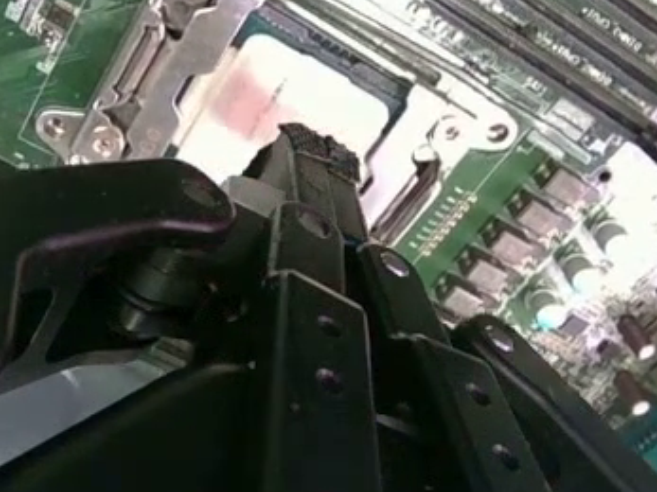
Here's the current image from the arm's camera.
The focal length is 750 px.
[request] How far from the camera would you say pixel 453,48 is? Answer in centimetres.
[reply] ~17.5 cm.
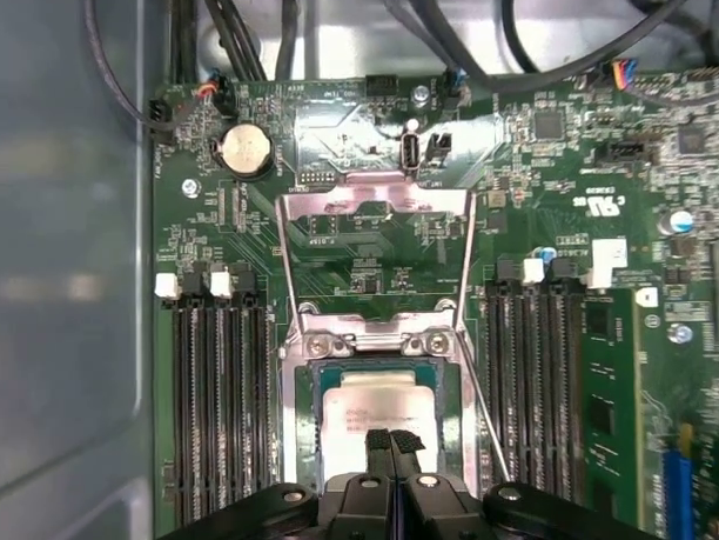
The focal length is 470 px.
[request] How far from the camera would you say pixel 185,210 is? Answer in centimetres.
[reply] ~19.0 cm.
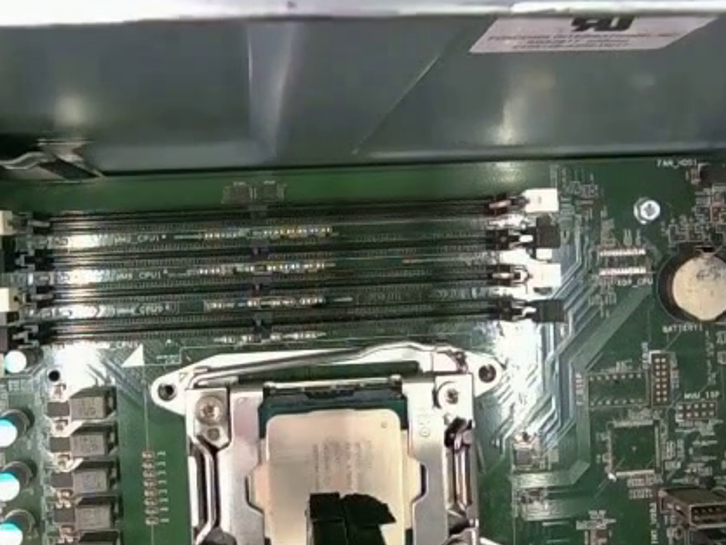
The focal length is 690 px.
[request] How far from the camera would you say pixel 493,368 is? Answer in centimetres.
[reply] ~21.0 cm.
